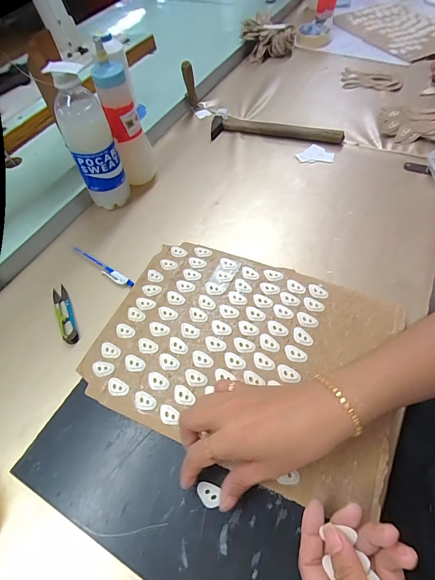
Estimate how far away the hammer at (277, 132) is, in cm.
64.9
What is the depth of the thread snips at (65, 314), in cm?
44.1
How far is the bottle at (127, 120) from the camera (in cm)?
51.2
